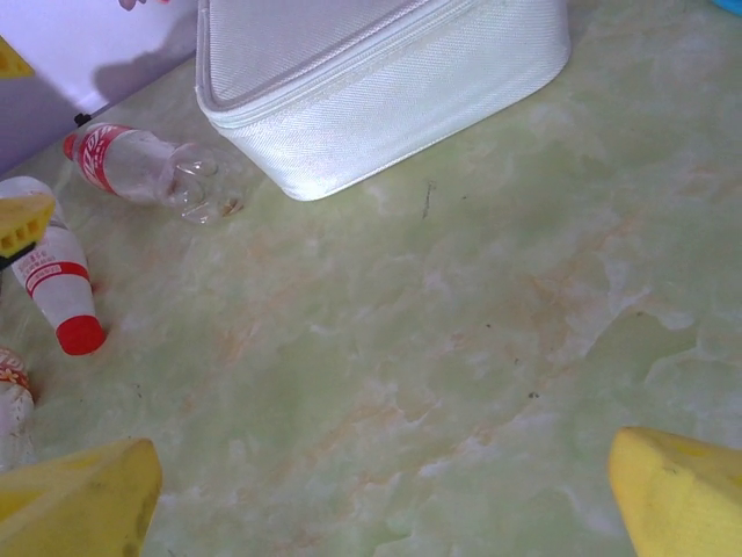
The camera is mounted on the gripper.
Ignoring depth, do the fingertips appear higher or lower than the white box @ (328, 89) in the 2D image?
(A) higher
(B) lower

B

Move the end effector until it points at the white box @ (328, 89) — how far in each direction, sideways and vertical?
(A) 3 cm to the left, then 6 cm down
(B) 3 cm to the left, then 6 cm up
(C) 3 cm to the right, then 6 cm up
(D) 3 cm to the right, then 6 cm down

B

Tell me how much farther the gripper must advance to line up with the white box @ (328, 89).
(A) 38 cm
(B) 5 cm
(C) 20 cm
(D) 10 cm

C

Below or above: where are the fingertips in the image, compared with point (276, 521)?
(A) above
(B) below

A

